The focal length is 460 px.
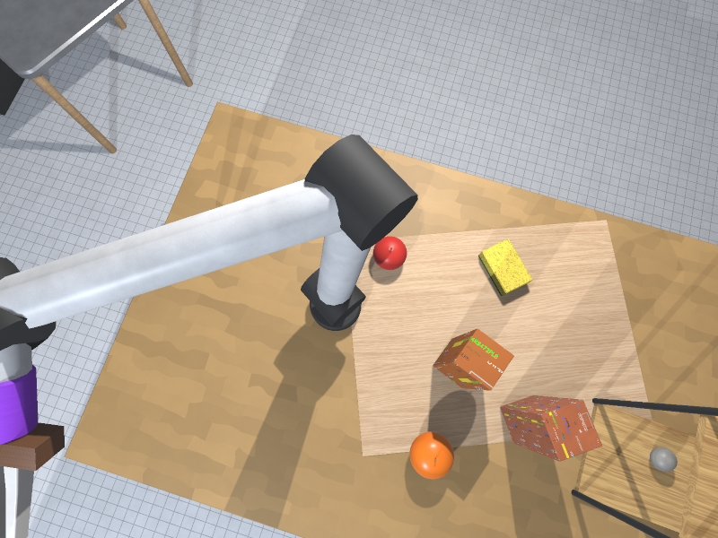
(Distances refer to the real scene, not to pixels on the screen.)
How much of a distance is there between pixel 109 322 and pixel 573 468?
1427mm

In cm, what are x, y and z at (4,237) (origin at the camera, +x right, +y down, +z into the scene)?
(-123.7, -11.1, 159.8)

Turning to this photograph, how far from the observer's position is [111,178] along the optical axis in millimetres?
1655

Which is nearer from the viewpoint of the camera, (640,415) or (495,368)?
(495,368)

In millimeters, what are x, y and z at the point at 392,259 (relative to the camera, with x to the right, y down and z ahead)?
(67, -19, 906)

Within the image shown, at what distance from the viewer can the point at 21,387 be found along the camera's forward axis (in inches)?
19.48

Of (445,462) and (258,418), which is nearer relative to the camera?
(445,462)

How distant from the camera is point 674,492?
855 millimetres

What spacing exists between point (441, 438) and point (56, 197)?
5.164 feet

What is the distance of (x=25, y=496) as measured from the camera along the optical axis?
1.753 ft

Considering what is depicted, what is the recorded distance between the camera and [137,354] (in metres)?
0.913

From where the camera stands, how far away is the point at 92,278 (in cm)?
45.0

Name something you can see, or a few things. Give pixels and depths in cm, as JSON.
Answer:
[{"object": "box", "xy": [473, 360], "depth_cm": 72.7}, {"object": "ball", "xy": [663, 459], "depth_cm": 83.1}, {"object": "sponge", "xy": [504, 267], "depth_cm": 93.3}]

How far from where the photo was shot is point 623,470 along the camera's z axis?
863 mm

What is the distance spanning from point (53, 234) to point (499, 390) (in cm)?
156.1

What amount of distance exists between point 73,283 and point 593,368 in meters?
0.908

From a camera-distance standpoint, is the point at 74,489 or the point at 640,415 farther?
the point at 74,489

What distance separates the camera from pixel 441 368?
34.08 inches
